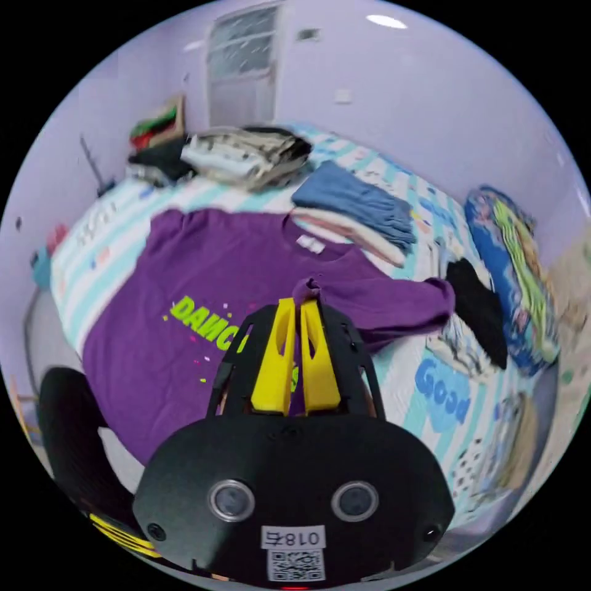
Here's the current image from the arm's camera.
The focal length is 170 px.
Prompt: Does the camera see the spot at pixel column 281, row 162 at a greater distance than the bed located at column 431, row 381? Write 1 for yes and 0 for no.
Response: 1

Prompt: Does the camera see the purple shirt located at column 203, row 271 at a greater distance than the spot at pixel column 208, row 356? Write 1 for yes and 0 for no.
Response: 1

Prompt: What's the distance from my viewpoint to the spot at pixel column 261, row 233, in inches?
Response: roughly 13.9 inches

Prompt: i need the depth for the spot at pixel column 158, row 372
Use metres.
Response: roughly 0.201 metres

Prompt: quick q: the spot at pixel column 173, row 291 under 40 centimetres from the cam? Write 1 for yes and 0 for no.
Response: 1

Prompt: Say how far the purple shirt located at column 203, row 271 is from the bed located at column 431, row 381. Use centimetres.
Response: roughly 50.6 centimetres

